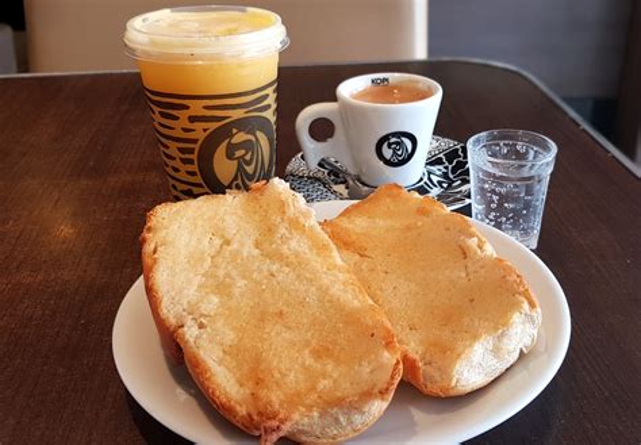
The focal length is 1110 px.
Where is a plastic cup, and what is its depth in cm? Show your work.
Pixel: (211, 92)
Endpoints: (198, 7), (225, 191)
Apparent size = sqrt((225 - 198)^2 + (191 - 7)^2) = 186 px
Actual size ≈ 10.3 cm
Depth = focal length * actual size / apparent size = 1110 * 10.3 / 186 = 61.5 cm
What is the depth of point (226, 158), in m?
0.62
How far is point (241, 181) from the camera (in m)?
0.63
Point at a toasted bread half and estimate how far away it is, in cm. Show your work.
Pixel: (269, 315)
Endpoints: (167, 204), (367, 426)
Apparent size = sqrt((367 - 167)^2 + (426 - 204)^2) = 299 px
Actual size ≈ 13.3 cm
Depth = focal length * actual size / apparent size = 1110 * 13.3 / 299 = 49.4 cm
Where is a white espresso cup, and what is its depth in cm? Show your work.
Pixel: (376, 127)
Endpoints: (300, 145), (437, 112)
Apparent size = sqrt((437 - 300)^2 + (145 - 112)^2) = 141 px
Actual size ≈ 8.3 cm
Depth = focal length * actual size / apparent size = 1110 * 8.3 / 141 = 65.3 cm
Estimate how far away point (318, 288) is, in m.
0.50
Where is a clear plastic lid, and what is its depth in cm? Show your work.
Pixel: (204, 33)
Endpoints: (125, 35), (286, 31)
Apparent size = sqrt((286 - 125)^2 + (35 - 31)^2) = 161 px
Actual size ≈ 9.0 cm
Depth = focal length * actual size / apparent size = 1110 * 9.0 / 161 = 62.0 cm
